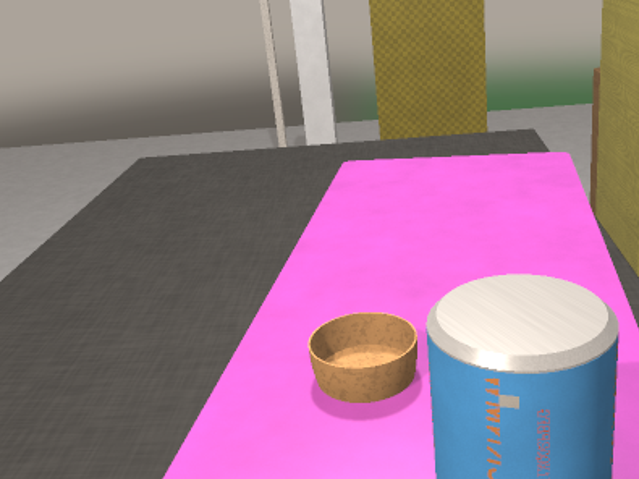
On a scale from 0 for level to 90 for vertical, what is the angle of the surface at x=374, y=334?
Approx. 83 degrees
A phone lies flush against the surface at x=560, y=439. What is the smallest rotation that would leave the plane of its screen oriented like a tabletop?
Approx. 90 degrees
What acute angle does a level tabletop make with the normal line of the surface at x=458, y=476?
Approx. 0 degrees
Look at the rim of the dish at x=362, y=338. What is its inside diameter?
Approx. 64 millimetres
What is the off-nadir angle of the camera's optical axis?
Approx. 68 degrees
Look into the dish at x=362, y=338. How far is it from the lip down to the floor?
Approx. 22 millimetres
